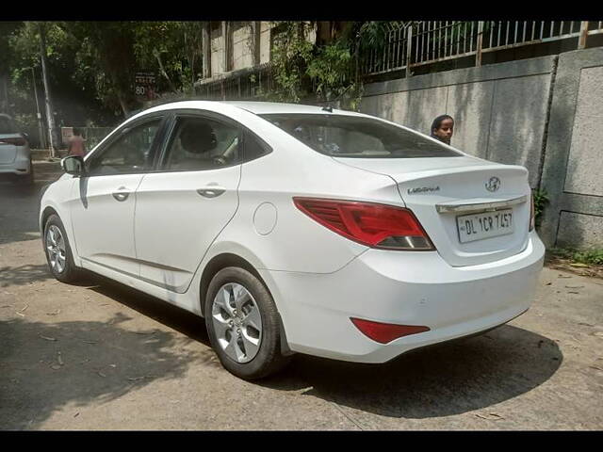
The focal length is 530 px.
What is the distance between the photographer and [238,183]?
2986 millimetres

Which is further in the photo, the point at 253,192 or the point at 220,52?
the point at 220,52

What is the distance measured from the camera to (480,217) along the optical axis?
272cm

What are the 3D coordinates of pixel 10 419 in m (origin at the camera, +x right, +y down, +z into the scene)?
(-1.45, 0.96, 2.62)

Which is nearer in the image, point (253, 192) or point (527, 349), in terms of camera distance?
point (253, 192)

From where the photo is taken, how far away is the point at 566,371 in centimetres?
331

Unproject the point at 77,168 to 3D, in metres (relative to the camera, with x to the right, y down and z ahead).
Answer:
(-1.89, -0.49, 4.44)

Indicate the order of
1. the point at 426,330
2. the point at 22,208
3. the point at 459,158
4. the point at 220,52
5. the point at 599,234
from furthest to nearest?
1. the point at 220,52
2. the point at 22,208
3. the point at 599,234
4. the point at 459,158
5. the point at 426,330

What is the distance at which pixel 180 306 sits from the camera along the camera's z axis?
11.4 ft

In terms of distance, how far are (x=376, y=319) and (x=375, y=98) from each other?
22.8ft

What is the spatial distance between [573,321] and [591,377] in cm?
104

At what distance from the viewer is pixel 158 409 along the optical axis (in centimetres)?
274

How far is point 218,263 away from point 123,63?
20766 mm

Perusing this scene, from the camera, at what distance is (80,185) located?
4.46 m

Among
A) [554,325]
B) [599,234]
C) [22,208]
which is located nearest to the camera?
[554,325]

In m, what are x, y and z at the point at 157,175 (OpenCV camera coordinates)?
(-0.98, -0.34, 3.58)

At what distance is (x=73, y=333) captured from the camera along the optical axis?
3.77 meters

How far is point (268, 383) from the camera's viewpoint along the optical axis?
303 centimetres

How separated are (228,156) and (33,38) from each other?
1101 inches

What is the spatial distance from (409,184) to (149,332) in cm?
231

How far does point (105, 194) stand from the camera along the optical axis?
13.4 feet

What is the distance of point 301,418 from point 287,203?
1.09 meters

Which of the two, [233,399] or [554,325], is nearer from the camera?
[233,399]
